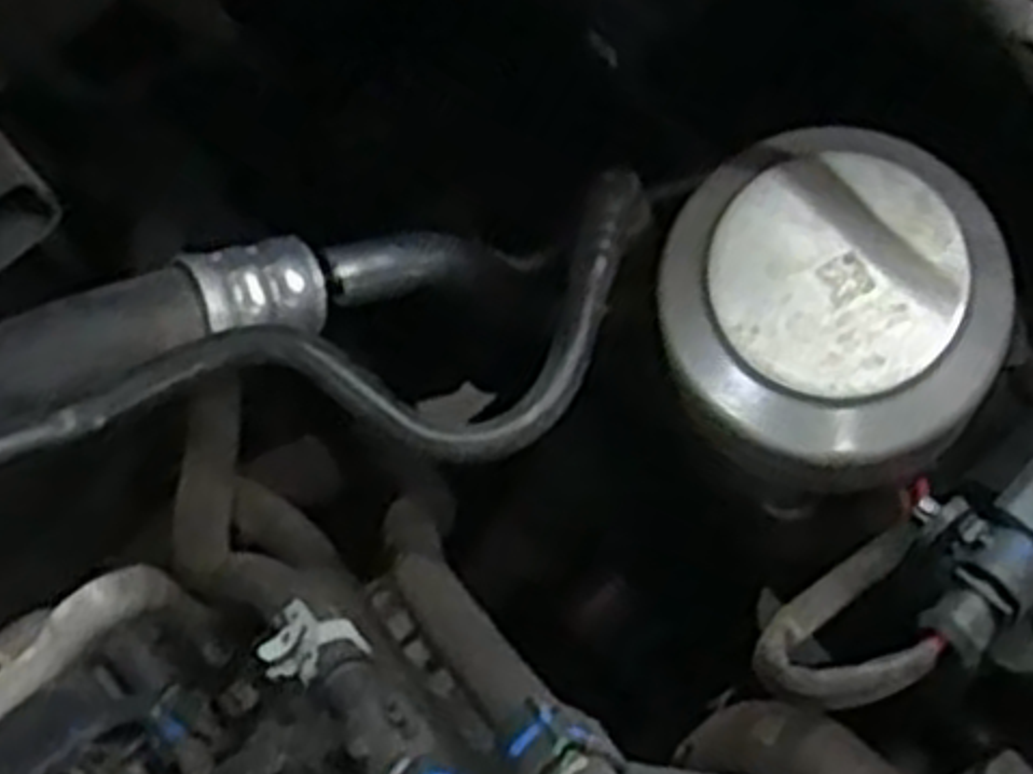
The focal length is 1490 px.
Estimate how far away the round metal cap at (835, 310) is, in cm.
36.1
